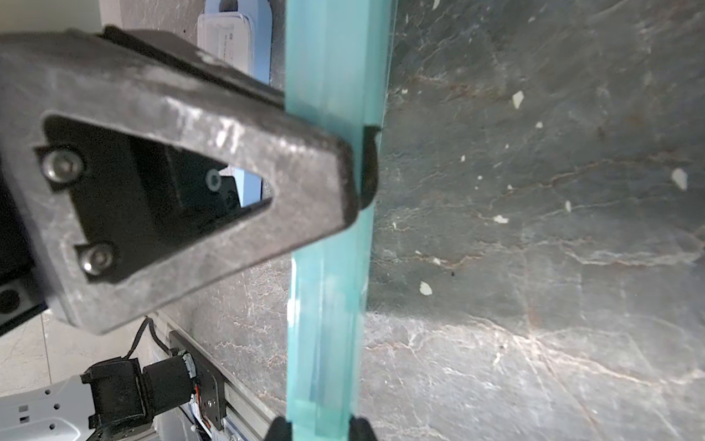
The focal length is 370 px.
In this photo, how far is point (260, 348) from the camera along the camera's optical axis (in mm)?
365

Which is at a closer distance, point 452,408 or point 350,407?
point 350,407

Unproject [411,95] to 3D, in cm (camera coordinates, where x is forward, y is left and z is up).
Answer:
(19.9, -3.0, 6.1)

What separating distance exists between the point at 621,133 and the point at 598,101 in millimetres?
13

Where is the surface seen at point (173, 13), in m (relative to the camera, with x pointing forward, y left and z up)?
(0.438, 0.220, 0.236)

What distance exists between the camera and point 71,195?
0.073 metres

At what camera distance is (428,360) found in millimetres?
212

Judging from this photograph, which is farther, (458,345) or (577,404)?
(458,345)

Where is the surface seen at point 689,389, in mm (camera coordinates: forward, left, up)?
(133, -111, -52)

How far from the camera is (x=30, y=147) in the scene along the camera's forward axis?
7.0 cm

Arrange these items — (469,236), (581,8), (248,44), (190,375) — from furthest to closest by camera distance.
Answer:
(190,375)
(248,44)
(469,236)
(581,8)

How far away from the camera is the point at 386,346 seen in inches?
9.25

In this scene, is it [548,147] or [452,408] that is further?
[452,408]

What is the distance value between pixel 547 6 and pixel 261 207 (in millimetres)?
142

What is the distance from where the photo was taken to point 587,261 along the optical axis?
150mm

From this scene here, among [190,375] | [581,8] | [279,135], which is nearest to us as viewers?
[279,135]

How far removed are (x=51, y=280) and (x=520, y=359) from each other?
178mm

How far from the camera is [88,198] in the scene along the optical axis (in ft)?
0.249

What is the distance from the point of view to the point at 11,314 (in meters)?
0.088

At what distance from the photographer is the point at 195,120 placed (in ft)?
0.212

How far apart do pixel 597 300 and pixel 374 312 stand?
0.122 m

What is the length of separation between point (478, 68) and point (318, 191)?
136 mm

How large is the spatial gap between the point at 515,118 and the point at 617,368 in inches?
3.84
